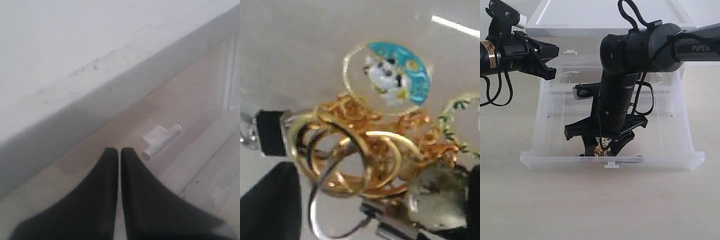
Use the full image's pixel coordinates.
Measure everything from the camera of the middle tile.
Straight-line distance, pixel x=408, y=207 to the keys located at x=376, y=143? Roughly is fine. Answer in a sentence.
In the real scene, pixel x=408, y=207 and the keys located at x=376, y=143 are separated by 2 cm, point to point.
What's the camera depth reading for pixel x=254, y=238? Roughly is fine. Answer in a sentence.
In this image, the depth of pixel x=254, y=238 is roughly 8 cm.
Pixel x=408, y=207 — depth? Roughly is fine. Tell me briefly.
Pixel x=408, y=207 has a depth from the camera of 12 cm.
Measure the straight-line distance from pixel x=472, y=1 to pixel x=417, y=201. Roughly is fine. Answer in a sentence.
Measured point to point, pixel x=472, y=1 and pixel x=417, y=201 are 6 cm apart.
